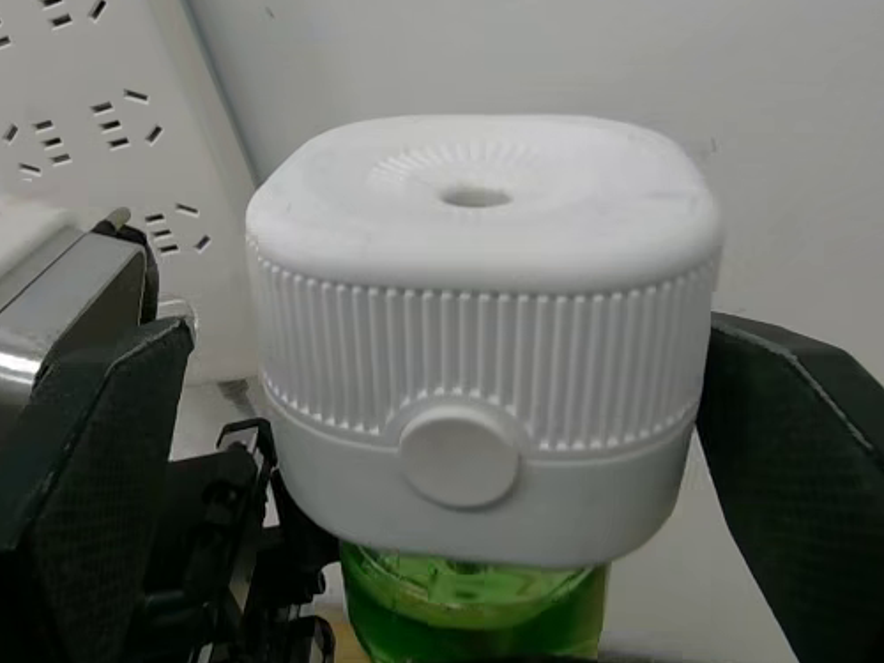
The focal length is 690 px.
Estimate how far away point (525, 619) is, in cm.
8.6
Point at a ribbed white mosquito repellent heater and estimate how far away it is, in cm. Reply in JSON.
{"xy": [480, 319], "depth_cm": 6.8}
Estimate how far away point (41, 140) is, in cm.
24.0
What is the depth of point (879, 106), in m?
0.191
